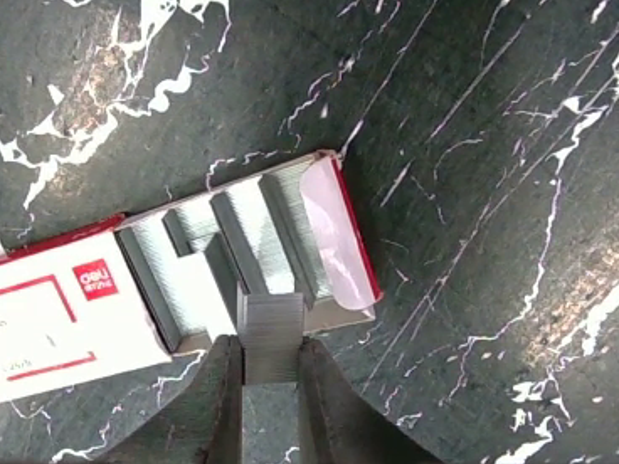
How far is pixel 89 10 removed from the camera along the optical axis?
0.504 ft

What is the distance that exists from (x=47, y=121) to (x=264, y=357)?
0.084m

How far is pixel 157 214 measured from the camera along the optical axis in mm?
161

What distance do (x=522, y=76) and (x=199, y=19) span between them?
0.073 m

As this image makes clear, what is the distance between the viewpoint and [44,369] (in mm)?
178

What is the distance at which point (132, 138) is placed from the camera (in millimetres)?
163

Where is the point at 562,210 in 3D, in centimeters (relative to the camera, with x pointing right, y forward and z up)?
(5.9, 15.7, 0.5)

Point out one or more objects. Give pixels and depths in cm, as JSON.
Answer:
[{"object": "red-and-white staple box", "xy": [73, 313], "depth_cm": 17.0}]

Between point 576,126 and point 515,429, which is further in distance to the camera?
point 515,429

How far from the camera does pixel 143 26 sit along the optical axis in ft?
0.503

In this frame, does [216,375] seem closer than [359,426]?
No

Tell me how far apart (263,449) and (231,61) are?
0.111 m

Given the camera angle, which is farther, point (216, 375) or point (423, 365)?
point (423, 365)

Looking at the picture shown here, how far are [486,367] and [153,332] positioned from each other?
0.289 ft

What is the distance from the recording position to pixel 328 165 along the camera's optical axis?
0.489 feet

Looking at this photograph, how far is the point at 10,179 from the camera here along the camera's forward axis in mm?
171

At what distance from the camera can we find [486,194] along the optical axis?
0.518ft

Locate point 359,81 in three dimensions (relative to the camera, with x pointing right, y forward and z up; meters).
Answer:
(0.011, 0.152, 0.034)
